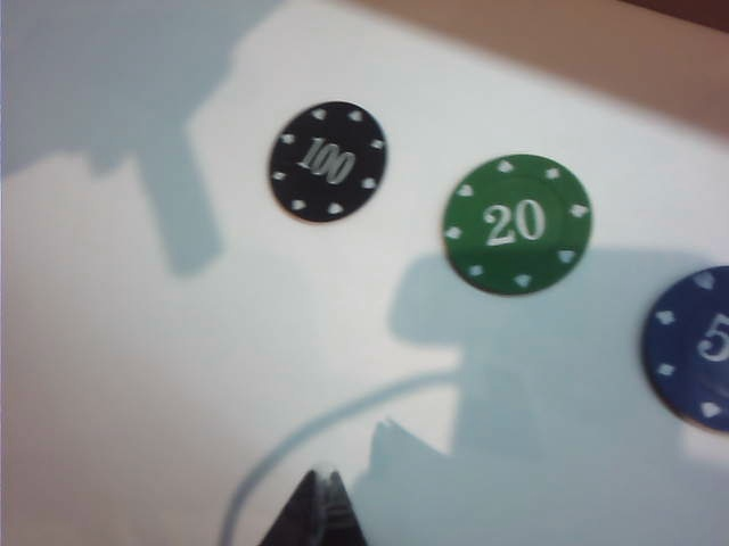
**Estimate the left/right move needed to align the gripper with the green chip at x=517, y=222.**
47 millimetres to the right or so.

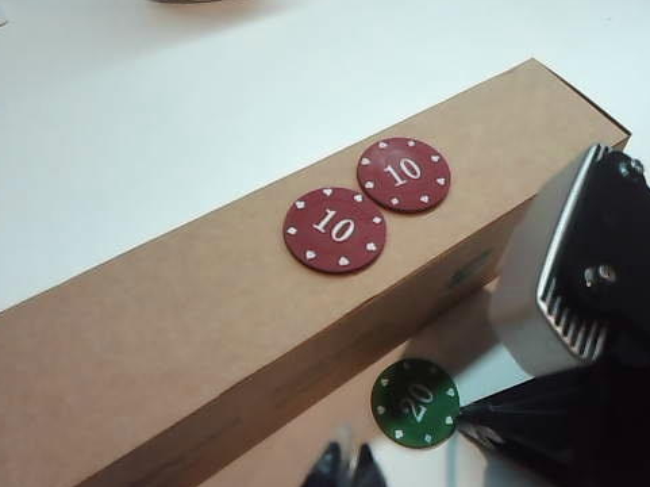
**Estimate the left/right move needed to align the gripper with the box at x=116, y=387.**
79 millimetres to the left or so.

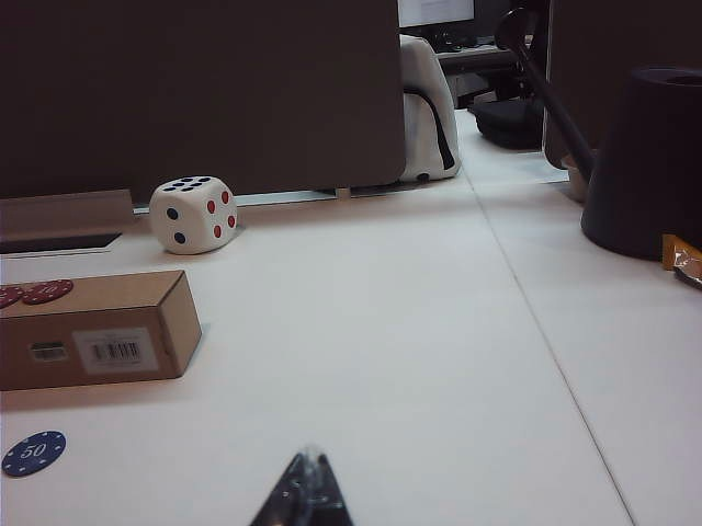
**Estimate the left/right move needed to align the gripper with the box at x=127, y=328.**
172 millimetres to the left or so.

